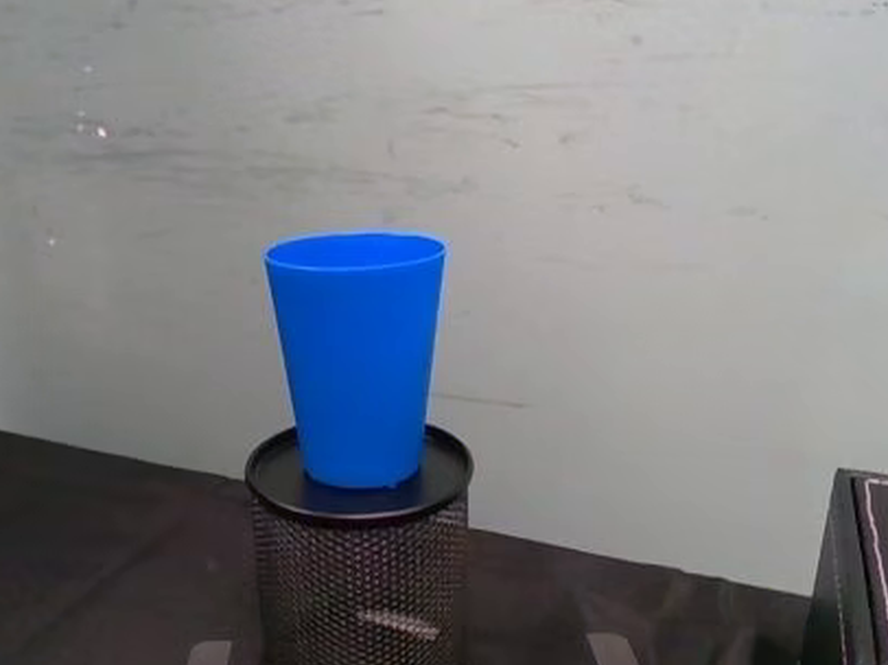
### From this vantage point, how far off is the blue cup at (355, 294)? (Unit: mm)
about 271 millimetres

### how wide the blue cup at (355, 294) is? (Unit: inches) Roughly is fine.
about 2 inches

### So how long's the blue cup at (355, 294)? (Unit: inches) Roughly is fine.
about 4 inches

